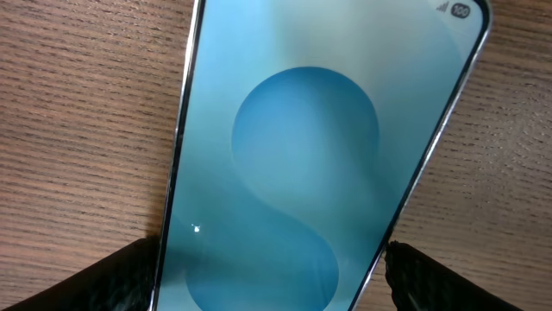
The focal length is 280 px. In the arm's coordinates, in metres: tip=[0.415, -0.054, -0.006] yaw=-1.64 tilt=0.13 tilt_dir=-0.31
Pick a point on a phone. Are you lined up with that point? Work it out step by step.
Phone: pixel (324, 80)
Spot straight below the gripper: (273, 255)
Offset right in the picture ≈ 0.013 m
Offset up in the picture ≈ 0.057 m
Picture right, in the arm's axes = (cos(yaw), sin(yaw)) = (cos(-1.64), sin(-1.64)) = (-0.069, -0.998)
Picture up, in the arm's axes = (-sin(yaw), cos(yaw)) = (0.998, -0.069)
Move = offset right · picture right + offset up · picture up = 0.013 · (-0.069, -0.998) + 0.057 · (0.998, -0.069) = (0.056, -0.017) m
Target = tip + move = (0.415, -0.054) + (0.056, -0.017) = (0.471, -0.071) m
Length of the move = √(0.056² + (-0.017)²) = 0.059 m
Lined up (within 0.02 m)? 0.059 ≥ 0.02, so no
